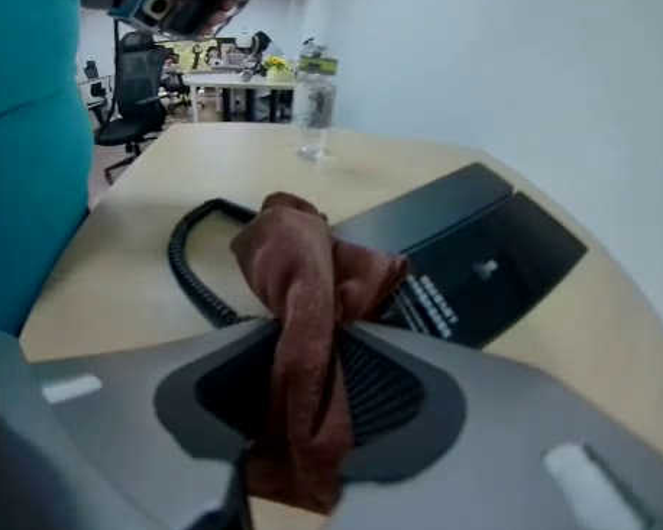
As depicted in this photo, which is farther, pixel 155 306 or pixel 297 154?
pixel 297 154

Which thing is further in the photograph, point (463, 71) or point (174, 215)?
point (463, 71)

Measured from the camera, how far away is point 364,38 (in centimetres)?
115.4

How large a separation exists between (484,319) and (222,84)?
143.1cm

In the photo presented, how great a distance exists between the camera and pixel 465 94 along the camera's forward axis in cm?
66.6

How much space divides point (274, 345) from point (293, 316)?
0.057 feet

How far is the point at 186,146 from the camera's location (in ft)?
0.98

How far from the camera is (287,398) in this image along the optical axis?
102mm

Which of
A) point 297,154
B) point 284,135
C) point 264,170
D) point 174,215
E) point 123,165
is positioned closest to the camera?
point 174,215

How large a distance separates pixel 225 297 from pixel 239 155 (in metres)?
0.26

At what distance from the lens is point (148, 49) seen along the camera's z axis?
783mm

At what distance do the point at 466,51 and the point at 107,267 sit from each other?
1.24m

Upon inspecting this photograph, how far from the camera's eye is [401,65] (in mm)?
938

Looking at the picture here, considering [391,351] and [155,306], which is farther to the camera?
[155,306]

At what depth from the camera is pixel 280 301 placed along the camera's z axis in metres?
0.11

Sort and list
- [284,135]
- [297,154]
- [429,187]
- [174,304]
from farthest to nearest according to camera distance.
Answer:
[284,135] → [297,154] → [429,187] → [174,304]

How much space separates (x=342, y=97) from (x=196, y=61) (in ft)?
9.85

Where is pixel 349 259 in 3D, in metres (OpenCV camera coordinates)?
(0.010, -0.003, 0.122)

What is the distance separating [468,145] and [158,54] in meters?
2.15

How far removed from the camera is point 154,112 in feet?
3.41

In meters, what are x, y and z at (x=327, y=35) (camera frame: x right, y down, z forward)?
(0.030, -2.620, 1.676)

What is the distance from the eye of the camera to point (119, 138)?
3.015 feet

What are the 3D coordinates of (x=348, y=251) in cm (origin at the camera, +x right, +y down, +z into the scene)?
(0.9, -0.8, 12.2)
